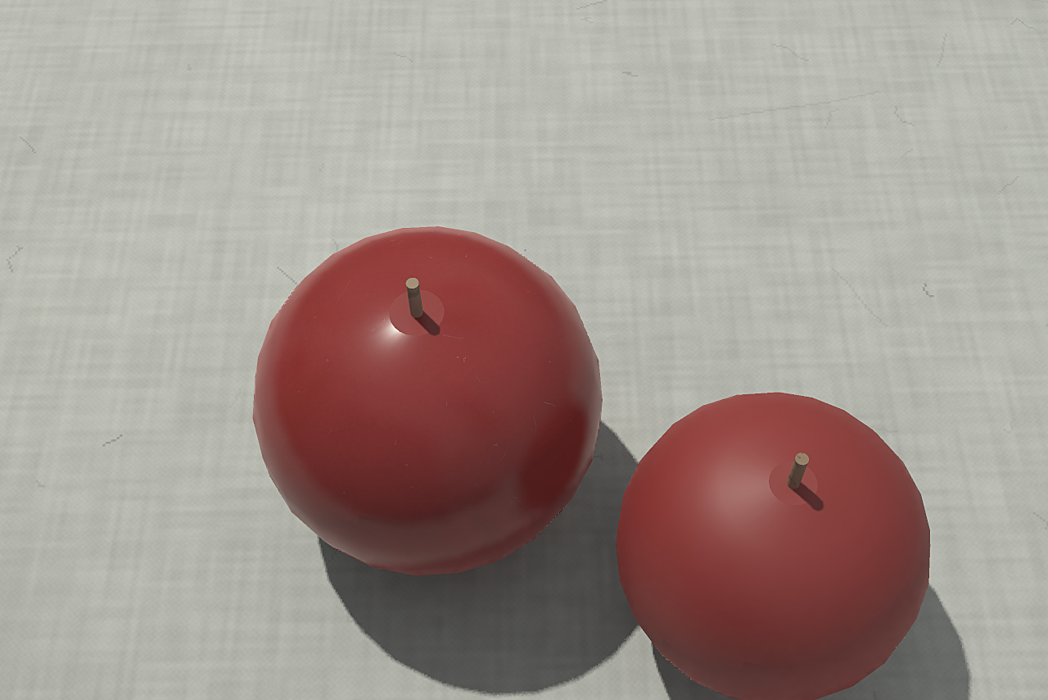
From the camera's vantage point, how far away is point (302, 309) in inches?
10.71

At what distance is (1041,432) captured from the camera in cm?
32.6

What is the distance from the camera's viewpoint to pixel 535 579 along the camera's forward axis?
0.31 m

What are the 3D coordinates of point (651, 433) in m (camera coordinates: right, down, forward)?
(0.031, 0.020, 0.327)

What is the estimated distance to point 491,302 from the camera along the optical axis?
266 millimetres

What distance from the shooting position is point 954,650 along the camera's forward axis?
0.30 meters

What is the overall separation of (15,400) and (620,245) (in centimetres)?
15.9

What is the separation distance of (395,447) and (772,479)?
7.2 centimetres

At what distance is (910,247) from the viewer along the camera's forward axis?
35.6 cm

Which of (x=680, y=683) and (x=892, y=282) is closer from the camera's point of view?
(x=680, y=683)

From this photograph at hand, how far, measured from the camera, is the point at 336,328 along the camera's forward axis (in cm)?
26.4

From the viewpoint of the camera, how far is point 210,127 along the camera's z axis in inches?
14.96

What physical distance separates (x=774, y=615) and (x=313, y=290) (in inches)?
4.40

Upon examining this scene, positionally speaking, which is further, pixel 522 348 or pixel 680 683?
pixel 680 683

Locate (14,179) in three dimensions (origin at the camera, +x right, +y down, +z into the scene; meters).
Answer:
(-0.141, -0.047, 0.371)

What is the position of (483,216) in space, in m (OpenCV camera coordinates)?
(-0.011, -0.036, 0.362)

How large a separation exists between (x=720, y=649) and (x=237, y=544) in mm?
120

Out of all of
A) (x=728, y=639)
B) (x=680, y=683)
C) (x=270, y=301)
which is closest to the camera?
(x=728, y=639)

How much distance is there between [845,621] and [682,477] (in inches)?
1.60

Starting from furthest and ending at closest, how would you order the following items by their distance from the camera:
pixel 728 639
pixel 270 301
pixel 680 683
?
pixel 270 301
pixel 680 683
pixel 728 639

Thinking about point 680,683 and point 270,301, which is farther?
point 270,301

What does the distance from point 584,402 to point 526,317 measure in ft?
0.07

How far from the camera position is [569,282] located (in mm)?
351
